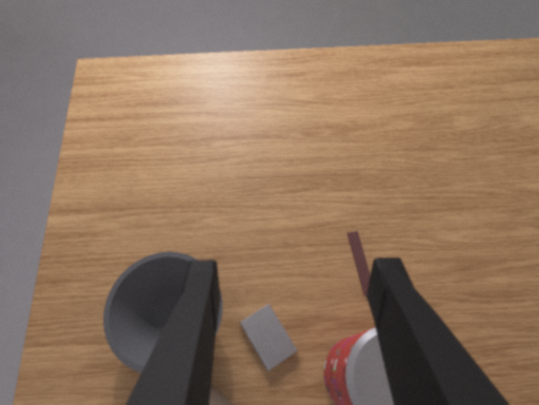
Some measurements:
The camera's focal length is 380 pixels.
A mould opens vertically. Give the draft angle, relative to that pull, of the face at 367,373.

About 90°.

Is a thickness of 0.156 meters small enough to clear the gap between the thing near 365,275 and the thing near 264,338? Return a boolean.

False

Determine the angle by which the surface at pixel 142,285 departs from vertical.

About 32°.

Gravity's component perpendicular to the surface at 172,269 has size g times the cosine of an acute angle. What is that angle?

About 59°.

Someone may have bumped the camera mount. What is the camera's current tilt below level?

About 67°.

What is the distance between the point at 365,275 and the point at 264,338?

About 0.117 meters.

